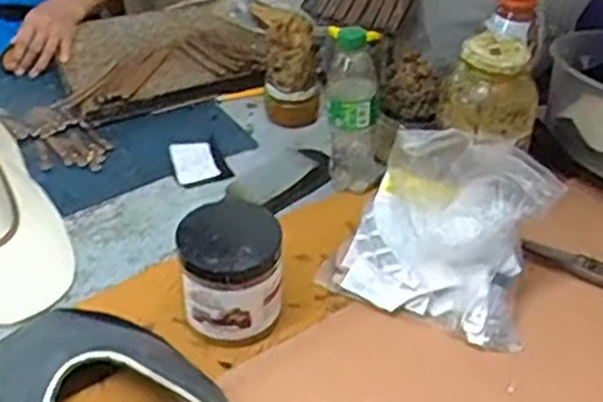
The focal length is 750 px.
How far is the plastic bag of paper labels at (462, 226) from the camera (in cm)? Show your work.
Edge pixels: (490, 139), (421, 317)
Real size ≈ 17.9 cm
Apparent size = √((490 − 421)² + (317 − 139)²) = 191 px
Distance from the camera = focal length × real size / apparent size = 750 × 17.9 / 191 = 70.3 cm
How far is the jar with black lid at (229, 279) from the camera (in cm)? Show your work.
Edge pixels: (229, 197), (229, 342)
Real size ≈ 13.0 cm
Apparent size = 342 − 197 = 145 px
Distance from the camera = focal length × real size / apparent size = 750 × 13.0 / 145 = 67.2 cm
